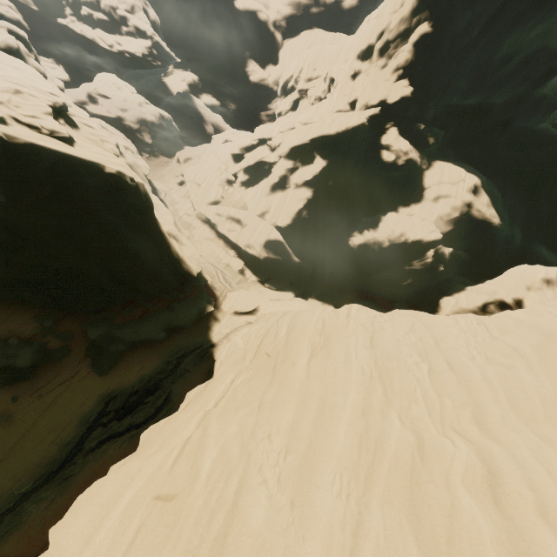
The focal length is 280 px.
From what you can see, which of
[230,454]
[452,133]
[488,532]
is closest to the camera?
[488,532]

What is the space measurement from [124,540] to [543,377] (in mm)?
14430

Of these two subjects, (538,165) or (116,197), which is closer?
(116,197)

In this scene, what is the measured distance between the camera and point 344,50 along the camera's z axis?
46.8 m

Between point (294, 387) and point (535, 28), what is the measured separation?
4496cm

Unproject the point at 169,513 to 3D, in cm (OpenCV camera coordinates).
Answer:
(-293, 632, 748)

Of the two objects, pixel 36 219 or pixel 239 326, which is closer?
pixel 36 219

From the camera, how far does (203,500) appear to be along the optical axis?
7324 millimetres

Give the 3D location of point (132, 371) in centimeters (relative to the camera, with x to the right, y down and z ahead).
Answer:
(-951, 605, 1817)

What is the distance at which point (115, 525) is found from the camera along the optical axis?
741 centimetres

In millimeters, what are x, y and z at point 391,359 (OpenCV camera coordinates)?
(4534, 3238, 11203)

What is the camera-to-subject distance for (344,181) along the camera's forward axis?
31.9 m

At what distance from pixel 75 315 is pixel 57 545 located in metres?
13.8

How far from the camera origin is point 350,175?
105 ft

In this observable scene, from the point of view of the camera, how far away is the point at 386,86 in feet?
108

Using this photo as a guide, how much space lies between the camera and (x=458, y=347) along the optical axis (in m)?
12.3

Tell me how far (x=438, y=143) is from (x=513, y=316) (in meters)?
27.5

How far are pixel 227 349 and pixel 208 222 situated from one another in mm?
20196

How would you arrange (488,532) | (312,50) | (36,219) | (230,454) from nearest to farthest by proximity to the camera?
(488,532) → (230,454) → (36,219) → (312,50)

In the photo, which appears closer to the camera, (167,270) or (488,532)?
(488,532)

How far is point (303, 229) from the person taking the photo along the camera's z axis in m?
33.0

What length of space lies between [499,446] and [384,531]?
408 cm

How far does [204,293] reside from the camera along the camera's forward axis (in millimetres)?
25219
